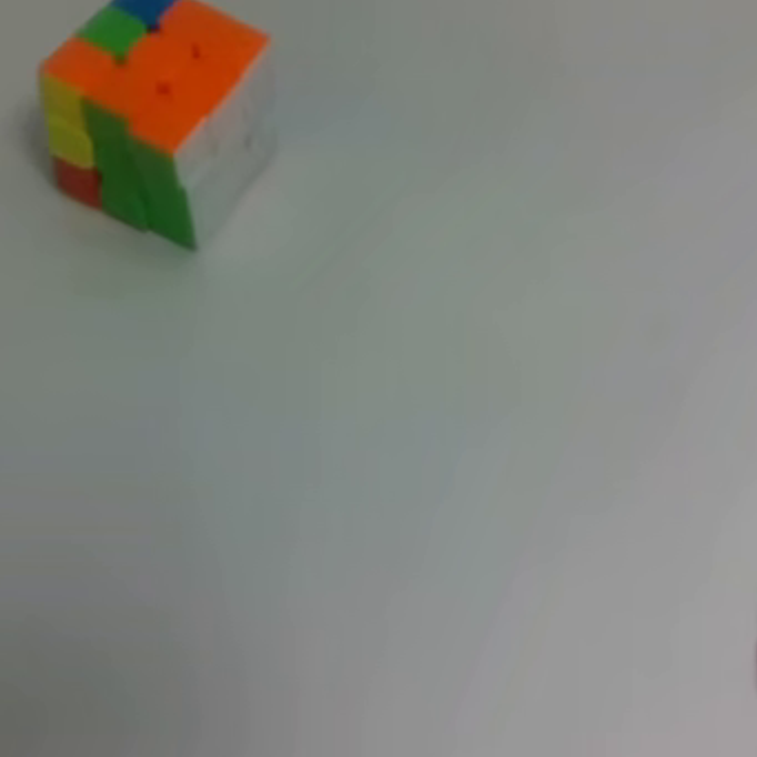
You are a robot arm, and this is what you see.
**Planning a pinch grasp on the puzzle cube at 158,109: how wide is it? Use a full sentence.**
Edge to edge, the puzzle cube at 158,109 spans 8.2 cm.

**the depth at the bench at 569,185? Use a full sentence.**
Along the camera's viewing axis, the bench at 569,185 is 47.1 cm out.

